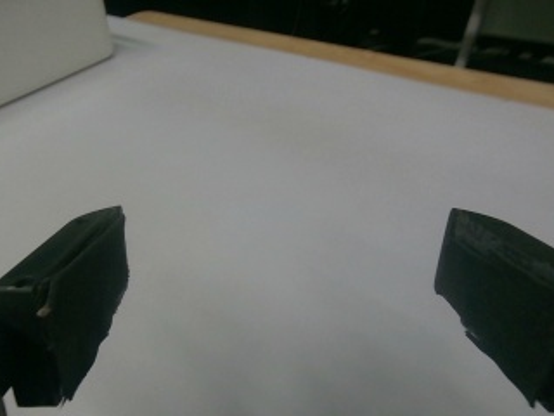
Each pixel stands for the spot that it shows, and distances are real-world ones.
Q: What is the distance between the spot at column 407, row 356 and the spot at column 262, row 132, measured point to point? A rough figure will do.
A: 21 cm
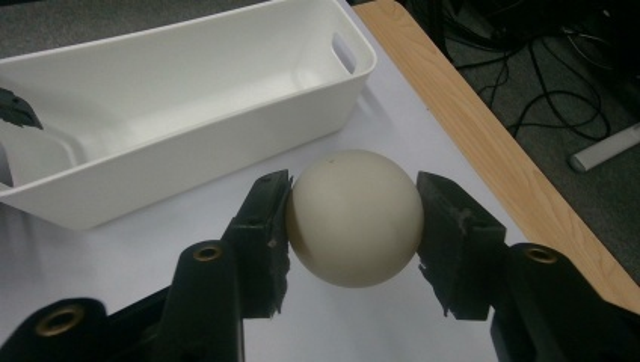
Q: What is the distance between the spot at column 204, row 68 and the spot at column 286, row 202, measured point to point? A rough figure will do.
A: 25 cm
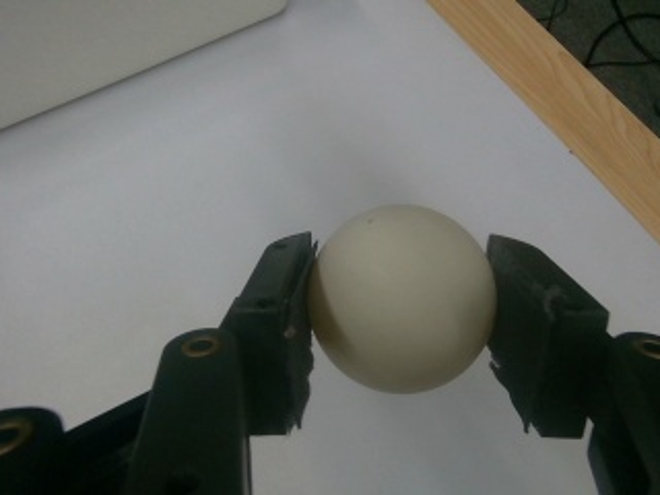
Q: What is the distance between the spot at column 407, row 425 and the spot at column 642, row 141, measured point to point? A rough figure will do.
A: 31 cm
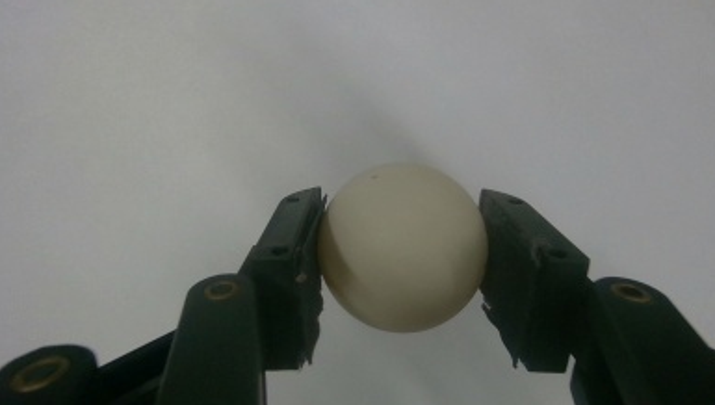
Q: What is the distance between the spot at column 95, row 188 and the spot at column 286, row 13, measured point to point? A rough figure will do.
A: 14 cm
